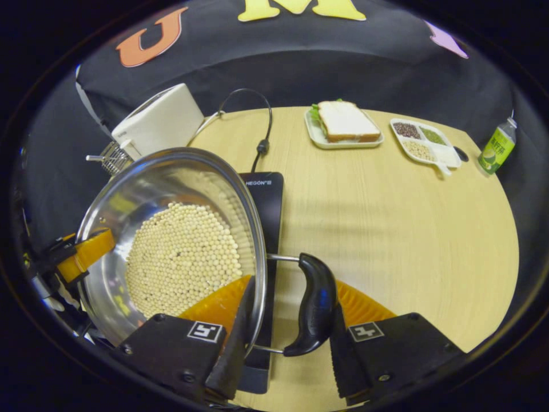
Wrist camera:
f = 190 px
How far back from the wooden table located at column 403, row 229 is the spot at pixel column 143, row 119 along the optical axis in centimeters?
The depth offset of the spot at pixel column 143, row 119 relative to the wooden table located at column 403, row 229 is 3.3 cm.
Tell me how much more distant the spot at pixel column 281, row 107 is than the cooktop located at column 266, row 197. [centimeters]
Along the optical axis, the spot at pixel column 281, row 107 is offset behind the cooktop located at column 266, row 197 by 22.6 cm.
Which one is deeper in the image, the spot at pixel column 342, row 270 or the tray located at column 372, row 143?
Measured from the camera, the farther of the tray located at column 372, row 143 and the spot at pixel column 342, row 270 is the tray located at column 372, row 143.
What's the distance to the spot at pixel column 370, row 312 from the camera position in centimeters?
The spot at pixel column 370, row 312 appears at a camera distance of 7.8 cm.
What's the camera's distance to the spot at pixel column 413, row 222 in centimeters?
Along the camera's viewing axis, the spot at pixel column 413, row 222 is 21.7 cm out.
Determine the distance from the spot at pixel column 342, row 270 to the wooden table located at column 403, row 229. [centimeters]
The segment joining the spot at pixel column 342, row 270 and the wooden table located at column 403, row 229 has a length of 11.5 cm.
